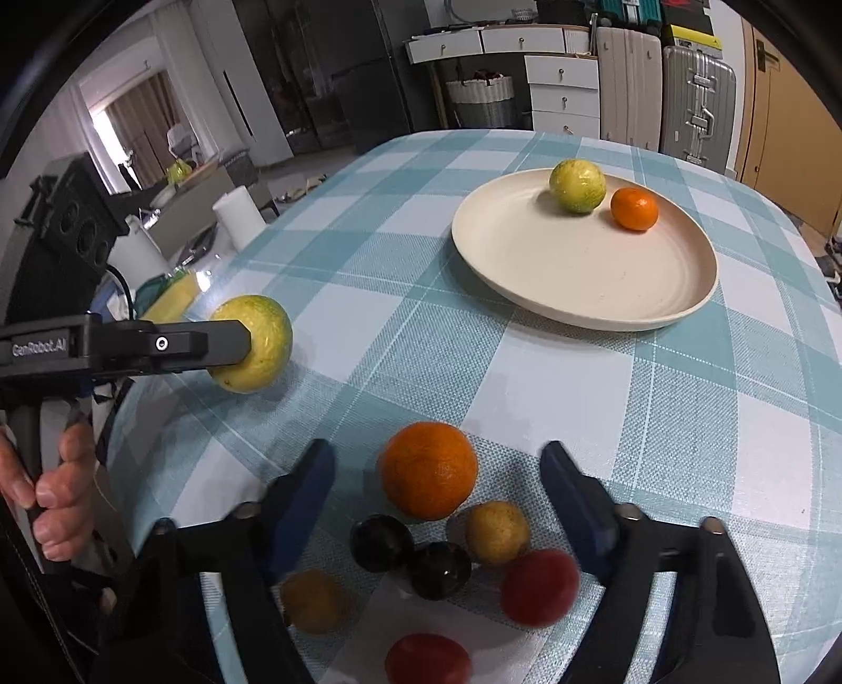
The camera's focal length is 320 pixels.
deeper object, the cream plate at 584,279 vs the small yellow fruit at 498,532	cream plate
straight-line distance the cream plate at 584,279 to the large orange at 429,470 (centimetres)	15.5
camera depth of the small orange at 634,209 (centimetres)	18.7
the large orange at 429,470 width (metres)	0.039
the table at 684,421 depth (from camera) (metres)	0.127
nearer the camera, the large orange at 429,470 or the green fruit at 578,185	large orange
